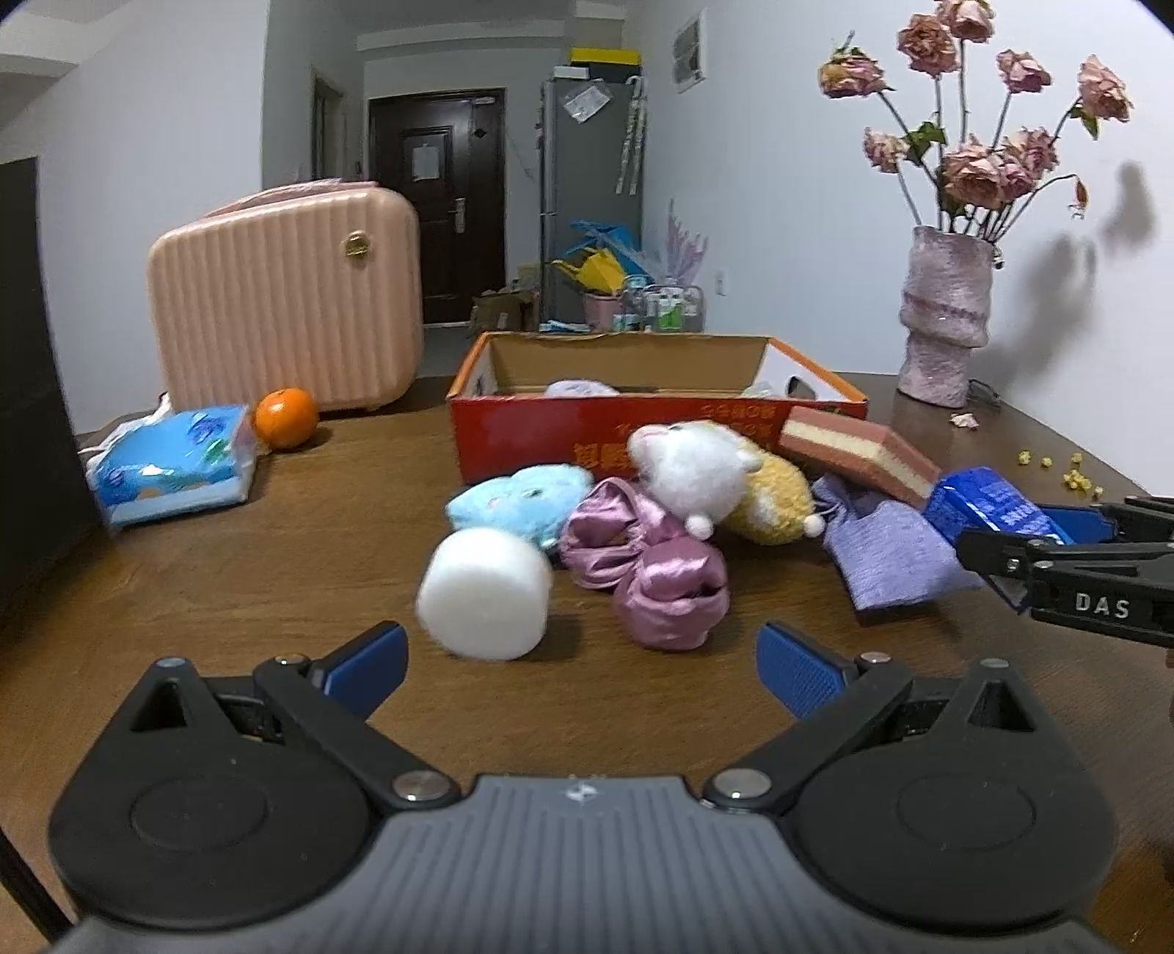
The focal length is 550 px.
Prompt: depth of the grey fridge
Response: It's 276 cm away.

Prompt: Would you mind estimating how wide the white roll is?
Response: Looks like 6 cm.

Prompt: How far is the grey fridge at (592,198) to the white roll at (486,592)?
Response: I'd say 304 cm.

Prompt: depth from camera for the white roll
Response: It's about 23 cm away.

